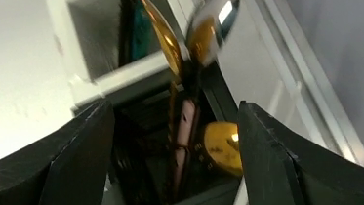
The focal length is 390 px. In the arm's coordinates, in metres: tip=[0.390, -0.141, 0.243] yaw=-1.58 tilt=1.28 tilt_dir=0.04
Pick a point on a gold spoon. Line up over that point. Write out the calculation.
Gold spoon: at (218, 145)
Spot straight below the gripper: (203, 158)
Gap right in the image: about 0.011 m
Gap up in the image: about 0.006 m
Image right, in the arm's axes = (cos(yaw), sin(yaw)) = (cos(-1.58), sin(-1.58)) = (-0.009, -1.000)
Image up, in the arm's axes = (-sin(yaw), cos(yaw)) = (1.000, -0.009)
Move = gap right * image right + gap up * image up = 0.011 * (-0.009, -1.000) + 0.006 * (1.000, -0.009) = (0.006, -0.011) m
Goal = tip + move = (0.390, -0.141) + (0.006, -0.011) = (0.396, -0.152) m
Length of the move = sqrt(0.006^2 + (-0.011)^2) = 0.013 m
Lined up before moving (within 0.02 m)? 0.013 < 0.02, so yes
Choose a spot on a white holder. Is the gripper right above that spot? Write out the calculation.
White holder: at (94, 9)
Spot straight below the gripper: (203, 158)
Gap right in the image: about -0.087 m
Gap up in the image: about 0.125 m
Image right, in the arm's axes = (cos(yaw), sin(yaw)) = (cos(-1.58), sin(-1.58)) = (-0.009, -1.000)
Image up, in the arm's axes = (-sin(yaw), cos(yaw)) = (1.000, -0.009)
Move = gap right * image right + gap up * image up = -0.087 * (-0.009, -1.000) + 0.125 * (1.000, -0.009) = (0.126, 0.086) m
Goal = tip + move = (0.390, -0.141) + (0.126, 0.086) = (0.516, -0.055) m
Length of the move = sqrt(0.126^2 + 0.086^2) = 0.153 m
Lined up (within 0.02 m)? 0.153 >= 0.02, so no
